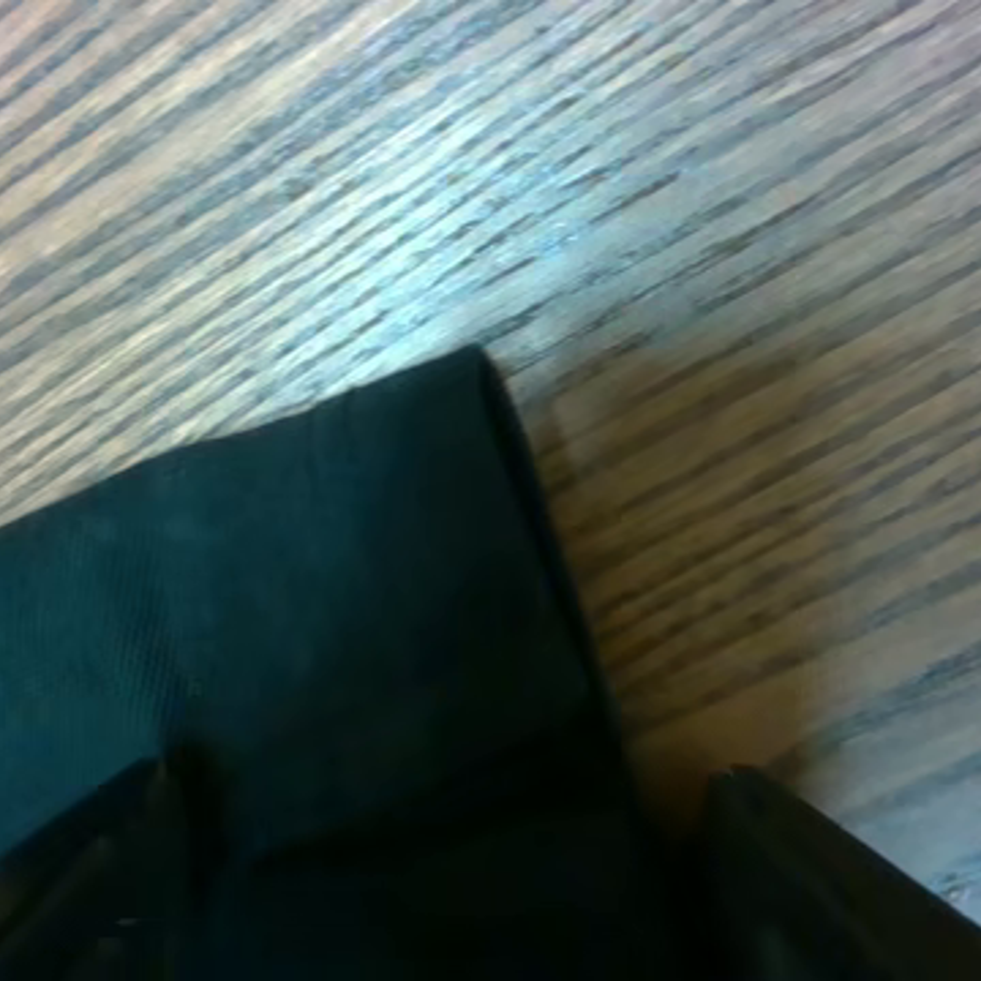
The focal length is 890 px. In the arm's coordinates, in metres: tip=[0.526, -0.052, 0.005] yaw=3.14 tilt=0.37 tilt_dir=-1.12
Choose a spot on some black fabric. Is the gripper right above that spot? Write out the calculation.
Black fabric: at (287, 603)
Spot straight below the gripper: (437, 811)
Gap right in the image ≈ -0.018 m
Gap up in the image ≈ 0.021 m
Image right, in the arm's axes = (cos(yaw), sin(yaw)) = (cos(3.14), sin(3.14)) = (-1.000, 0.002)
Image up, in the arm's axes = (-sin(yaw), cos(yaw)) = (-0.002, -1.000)
Move = gap right × image right + gap up × image up = -0.018 × (-1.000, 0.002) + 0.021 × (-0.002, -1.000) = (0.018, -0.021) m
Goal = tip + move = (0.526, -0.052) + (0.018, -0.021) = (0.544, -0.073) m
Length of the move = √(0.018² + (-0.021)²) = 0.028 m
Lined up (within 0.02 m)? 0.028 ≥ 0.02, so no
